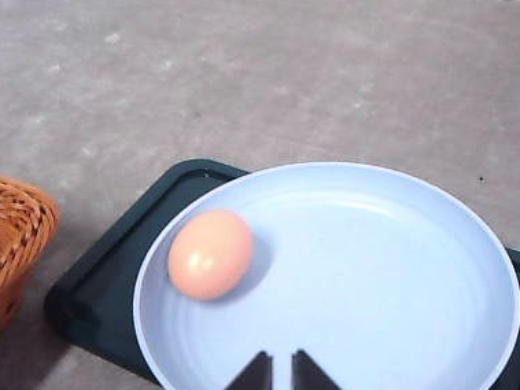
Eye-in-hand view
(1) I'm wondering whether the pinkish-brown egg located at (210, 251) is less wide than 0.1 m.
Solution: yes
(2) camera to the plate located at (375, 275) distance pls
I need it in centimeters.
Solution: 35.8
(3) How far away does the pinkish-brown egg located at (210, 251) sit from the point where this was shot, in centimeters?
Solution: 33.1
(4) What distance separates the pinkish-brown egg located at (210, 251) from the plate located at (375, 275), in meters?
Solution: 0.097
